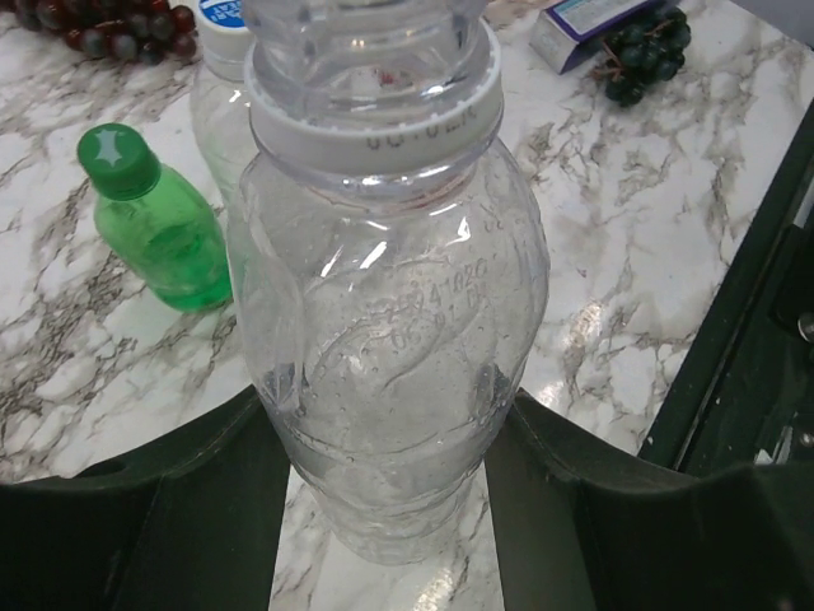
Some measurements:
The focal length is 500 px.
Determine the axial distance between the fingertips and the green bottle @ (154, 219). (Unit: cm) about 11.9 cm
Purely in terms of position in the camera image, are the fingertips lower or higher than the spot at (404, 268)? lower
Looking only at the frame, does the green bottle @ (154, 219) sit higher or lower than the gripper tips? higher
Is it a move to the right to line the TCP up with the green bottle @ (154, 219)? no
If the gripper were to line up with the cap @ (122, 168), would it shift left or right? left
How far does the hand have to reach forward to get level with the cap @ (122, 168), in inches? about 4.4 in
